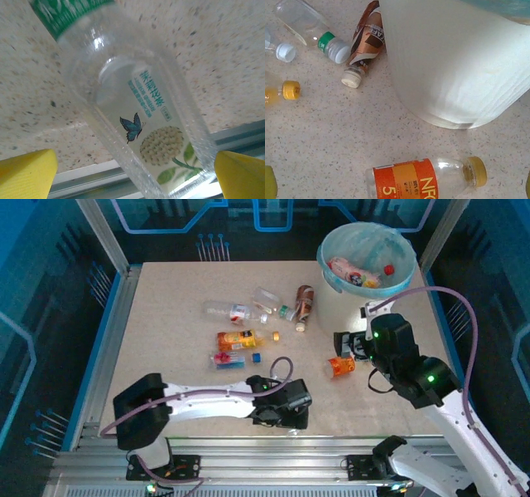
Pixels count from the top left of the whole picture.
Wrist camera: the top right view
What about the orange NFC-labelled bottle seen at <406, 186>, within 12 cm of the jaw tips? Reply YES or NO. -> NO
